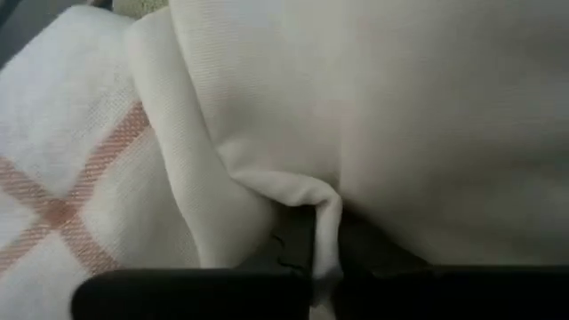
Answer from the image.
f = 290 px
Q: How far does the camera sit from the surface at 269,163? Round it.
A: 9 cm
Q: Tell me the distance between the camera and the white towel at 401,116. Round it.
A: 8 cm
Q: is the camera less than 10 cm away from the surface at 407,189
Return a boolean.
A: true
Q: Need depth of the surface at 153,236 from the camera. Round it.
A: 9 cm
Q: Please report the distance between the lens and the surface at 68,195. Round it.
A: 10 cm
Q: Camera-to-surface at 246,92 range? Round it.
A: 9 cm
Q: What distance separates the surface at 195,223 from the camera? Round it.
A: 8 cm
